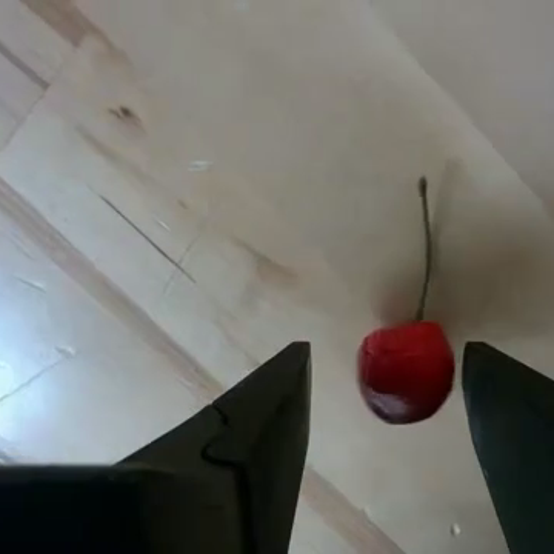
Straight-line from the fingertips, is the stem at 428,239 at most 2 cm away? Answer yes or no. no
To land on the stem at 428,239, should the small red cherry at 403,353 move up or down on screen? up
